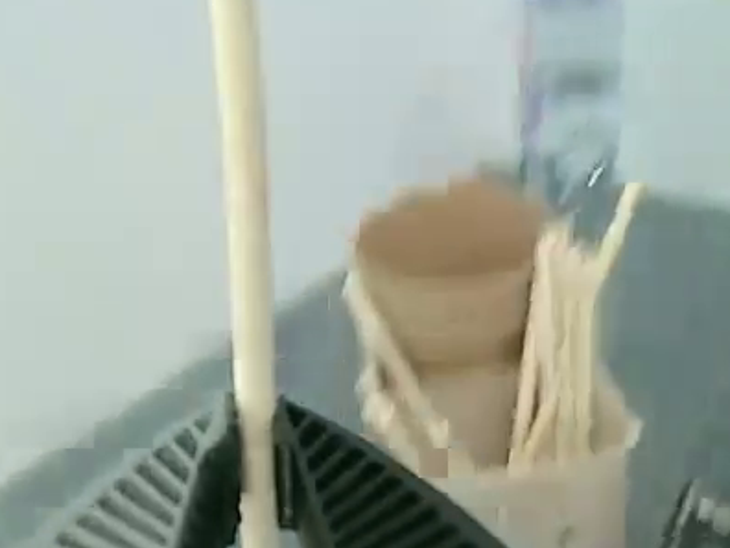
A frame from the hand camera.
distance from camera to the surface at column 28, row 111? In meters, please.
0.456 meters
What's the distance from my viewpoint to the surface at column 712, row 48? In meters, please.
0.637 meters
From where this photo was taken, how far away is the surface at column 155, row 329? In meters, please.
0.583 meters
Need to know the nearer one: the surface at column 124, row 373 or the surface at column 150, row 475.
the surface at column 150, row 475
